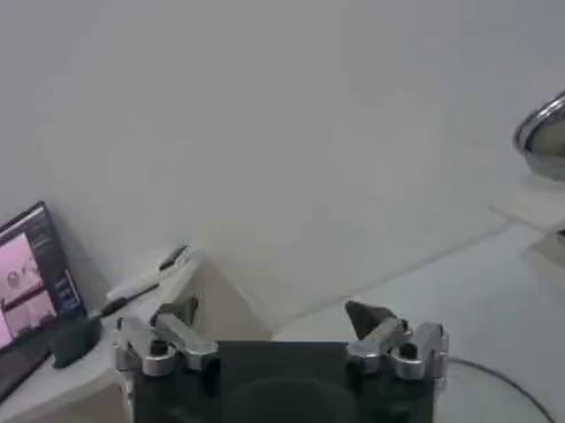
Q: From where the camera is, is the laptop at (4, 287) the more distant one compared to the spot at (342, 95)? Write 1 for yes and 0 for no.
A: 1
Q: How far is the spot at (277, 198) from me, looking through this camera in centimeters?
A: The spot at (277, 198) sits about 69.6 centimetres away.
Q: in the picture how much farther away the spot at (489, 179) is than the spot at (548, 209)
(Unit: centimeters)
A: It's 35.7 centimetres deeper.
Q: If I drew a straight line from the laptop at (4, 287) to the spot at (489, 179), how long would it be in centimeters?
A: Around 97.9 centimetres, point to point.
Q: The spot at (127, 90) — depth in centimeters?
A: The depth is 67.6 centimetres.
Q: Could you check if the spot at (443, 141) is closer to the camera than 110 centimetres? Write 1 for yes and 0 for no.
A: 1
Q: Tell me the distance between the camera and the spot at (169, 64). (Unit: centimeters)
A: The spot at (169, 64) sits about 65.3 centimetres away.
